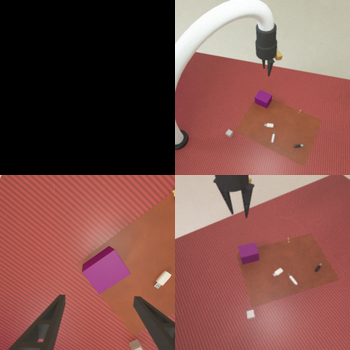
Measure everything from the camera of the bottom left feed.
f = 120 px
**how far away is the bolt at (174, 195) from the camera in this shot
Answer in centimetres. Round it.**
24cm

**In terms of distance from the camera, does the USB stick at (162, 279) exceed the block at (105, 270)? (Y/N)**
Y

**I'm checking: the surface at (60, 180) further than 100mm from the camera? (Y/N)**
Y

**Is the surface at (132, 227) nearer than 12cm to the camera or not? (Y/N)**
N

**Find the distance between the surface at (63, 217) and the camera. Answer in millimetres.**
254mm

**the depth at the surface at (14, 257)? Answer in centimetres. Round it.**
27cm

